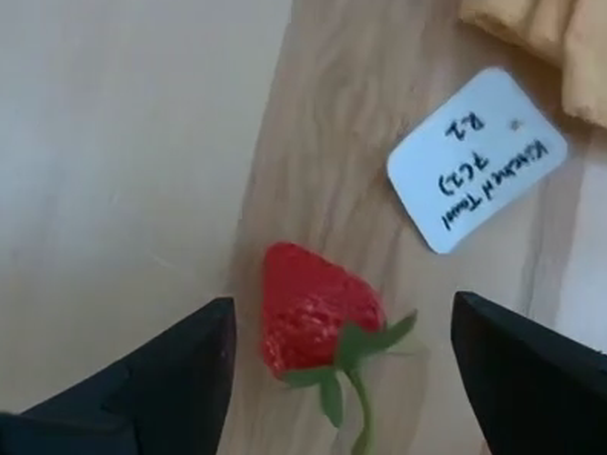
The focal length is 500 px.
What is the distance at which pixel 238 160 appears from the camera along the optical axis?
135 mm

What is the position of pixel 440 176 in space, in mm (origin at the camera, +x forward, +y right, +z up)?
(148, 41, 15)

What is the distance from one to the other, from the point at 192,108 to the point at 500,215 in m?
0.096

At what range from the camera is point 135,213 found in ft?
0.421

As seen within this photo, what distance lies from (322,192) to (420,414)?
0.239 ft

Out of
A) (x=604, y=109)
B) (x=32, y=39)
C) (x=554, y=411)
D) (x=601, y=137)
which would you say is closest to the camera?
(x=554, y=411)

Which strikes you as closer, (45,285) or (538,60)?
(45,285)

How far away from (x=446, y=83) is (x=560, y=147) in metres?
0.037

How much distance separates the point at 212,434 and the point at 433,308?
8.4 centimetres

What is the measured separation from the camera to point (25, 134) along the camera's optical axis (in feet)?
0.398

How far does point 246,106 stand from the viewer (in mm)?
135

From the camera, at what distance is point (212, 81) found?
13.3 centimetres

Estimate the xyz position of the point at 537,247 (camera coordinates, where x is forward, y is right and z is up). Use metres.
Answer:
(0.157, 0.074, -0.006)

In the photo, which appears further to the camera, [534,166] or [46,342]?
[534,166]

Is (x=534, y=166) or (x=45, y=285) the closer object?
(x=45, y=285)

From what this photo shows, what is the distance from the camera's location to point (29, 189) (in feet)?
0.400

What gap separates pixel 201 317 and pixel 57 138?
0.065m

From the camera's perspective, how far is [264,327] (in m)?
0.118

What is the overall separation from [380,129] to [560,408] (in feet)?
0.307

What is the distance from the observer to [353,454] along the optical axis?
0.470ft

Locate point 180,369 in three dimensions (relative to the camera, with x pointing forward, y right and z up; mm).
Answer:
(71, -18, -21)

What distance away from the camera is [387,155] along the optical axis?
145 millimetres

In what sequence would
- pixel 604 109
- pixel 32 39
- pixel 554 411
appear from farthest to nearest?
pixel 604 109 → pixel 32 39 → pixel 554 411
